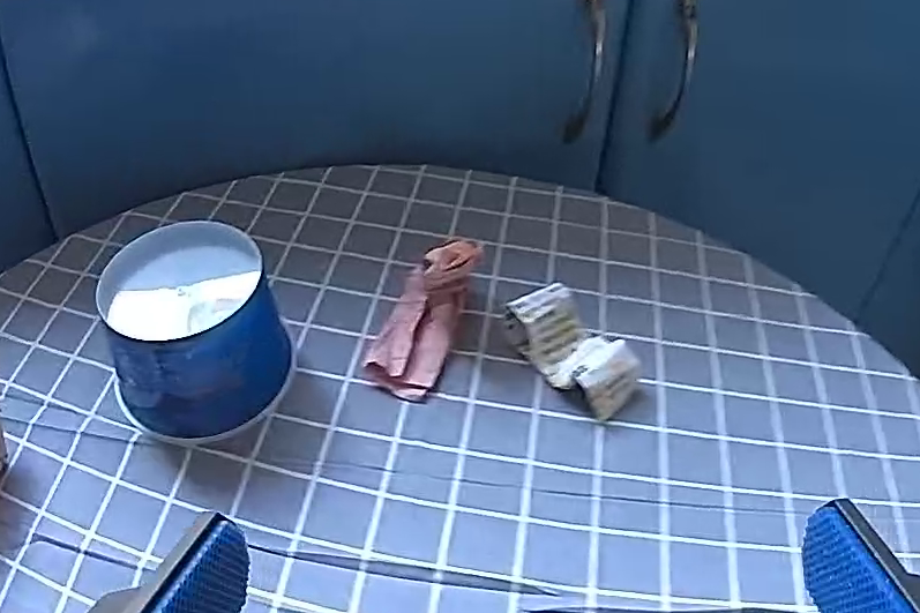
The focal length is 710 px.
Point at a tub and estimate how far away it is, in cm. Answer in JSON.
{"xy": [196, 337], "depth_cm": 24.0}
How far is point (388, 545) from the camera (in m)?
0.245
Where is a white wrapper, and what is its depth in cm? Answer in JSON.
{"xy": [577, 349], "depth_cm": 31.1}
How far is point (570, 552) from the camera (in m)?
0.252
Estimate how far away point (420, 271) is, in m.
0.341
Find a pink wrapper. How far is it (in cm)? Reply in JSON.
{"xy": [427, 320], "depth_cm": 32.0}
